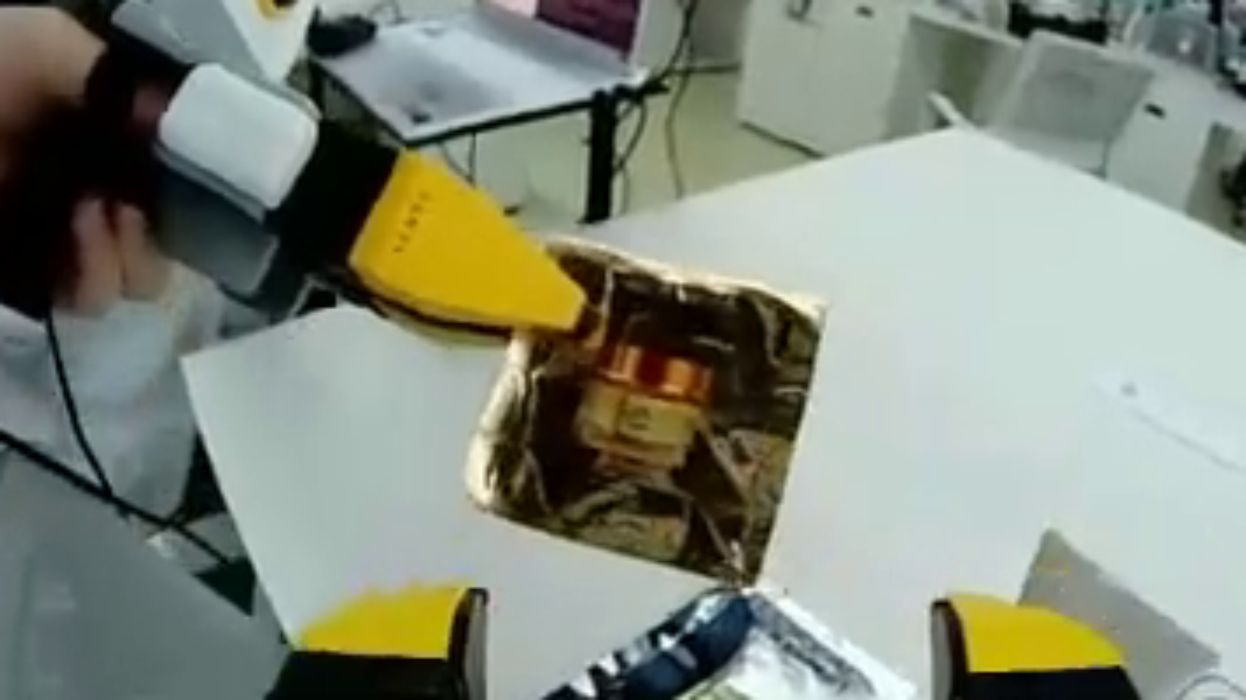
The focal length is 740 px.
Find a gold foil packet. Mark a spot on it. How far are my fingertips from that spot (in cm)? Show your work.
Where the fingertips would meet: at (778, 558), depth ≈ 12.8 cm
Gold foil packet: at (638, 435), depth ≈ 15.0 cm
Forward = object depth - fingertip depth = 15.0 - 12.8 = 2.2 cm
Right of the fingertips ≈ -2.8 cm
Down from the fingertips ≈ -1.8 cm
Straight-line distance = √(forward² + right² + down²) = √(2.2² + (-2.8)² + (-1.8)²) = 4.0 cm
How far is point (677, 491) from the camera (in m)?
0.15
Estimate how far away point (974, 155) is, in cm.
109.3
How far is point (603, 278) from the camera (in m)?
0.16
